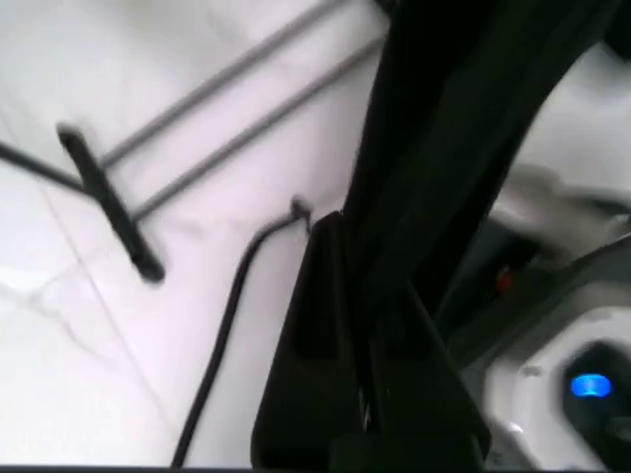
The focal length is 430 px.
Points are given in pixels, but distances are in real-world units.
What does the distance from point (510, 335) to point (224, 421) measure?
0.616 metres

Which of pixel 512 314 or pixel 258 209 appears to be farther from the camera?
pixel 258 209

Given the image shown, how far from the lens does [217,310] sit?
81.8cm

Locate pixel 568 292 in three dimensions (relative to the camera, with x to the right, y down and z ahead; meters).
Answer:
(0.183, 0.041, 0.311)

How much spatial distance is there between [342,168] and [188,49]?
438 millimetres

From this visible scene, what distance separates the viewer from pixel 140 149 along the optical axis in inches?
35.46

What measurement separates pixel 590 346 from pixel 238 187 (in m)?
0.691

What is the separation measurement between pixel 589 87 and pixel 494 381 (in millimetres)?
787

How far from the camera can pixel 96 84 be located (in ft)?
3.041

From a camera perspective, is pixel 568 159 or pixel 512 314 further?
pixel 568 159

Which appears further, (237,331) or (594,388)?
(237,331)

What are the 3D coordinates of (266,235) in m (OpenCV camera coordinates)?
(-0.099, 0.000, 0.840)

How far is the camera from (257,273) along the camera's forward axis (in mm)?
831

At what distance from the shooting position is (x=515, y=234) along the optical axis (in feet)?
1.839

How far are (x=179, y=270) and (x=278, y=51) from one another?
1.659 feet

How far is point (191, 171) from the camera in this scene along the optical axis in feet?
2.881

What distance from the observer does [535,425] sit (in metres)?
0.288

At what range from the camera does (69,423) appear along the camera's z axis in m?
0.785

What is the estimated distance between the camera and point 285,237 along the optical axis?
839 millimetres

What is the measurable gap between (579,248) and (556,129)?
0.407m

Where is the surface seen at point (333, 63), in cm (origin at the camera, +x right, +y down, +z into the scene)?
(3.5, -36.3, 89.8)
